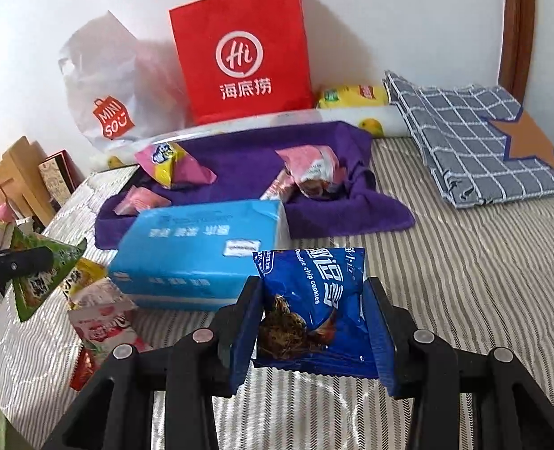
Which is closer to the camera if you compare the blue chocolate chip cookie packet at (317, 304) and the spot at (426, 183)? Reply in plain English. The closer one is the blue chocolate chip cookie packet at (317, 304).
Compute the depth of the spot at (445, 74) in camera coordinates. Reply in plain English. Looks like 44.7 cm.
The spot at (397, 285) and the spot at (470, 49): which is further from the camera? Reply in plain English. The spot at (470, 49) is more distant.
